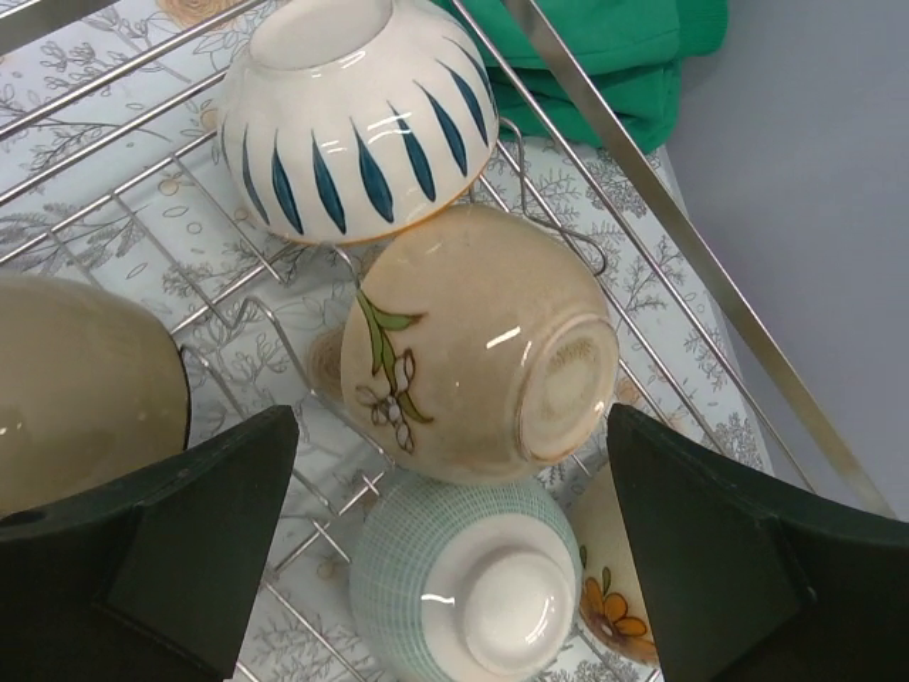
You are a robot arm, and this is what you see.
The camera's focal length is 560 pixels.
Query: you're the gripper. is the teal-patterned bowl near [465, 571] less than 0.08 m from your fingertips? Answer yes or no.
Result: No.
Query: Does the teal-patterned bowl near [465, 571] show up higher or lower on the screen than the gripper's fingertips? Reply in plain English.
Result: The teal-patterned bowl near [465, 571] is lower in the shot.
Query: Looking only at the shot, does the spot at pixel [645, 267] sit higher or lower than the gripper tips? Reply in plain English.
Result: In the shot, the spot at pixel [645, 267] appears higher than the gripper tips.
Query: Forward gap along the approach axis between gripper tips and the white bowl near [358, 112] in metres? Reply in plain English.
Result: The remaining forward travel before the fingers are even with the white bowl near [358, 112] is 0.095 m.
